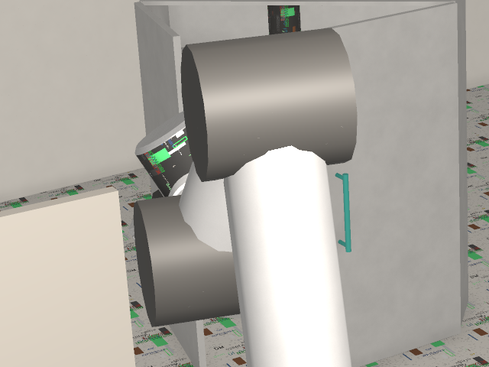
- viewer distance to point (482, 79): 4654 millimeters
- straight-line distance point (352, 175) to point (482, 79): 2005 millimeters
- point (279, 130) depth estimate: 955 millimeters
- point (352, 175) camera distance: 2756 millimeters
- distance to point (394, 347) minus distance to point (200, 223): 1911 millimeters
- point (215, 161) depth estimate: 957 millimeters
- point (276, 362) depth from viewpoint: 971 millimeters
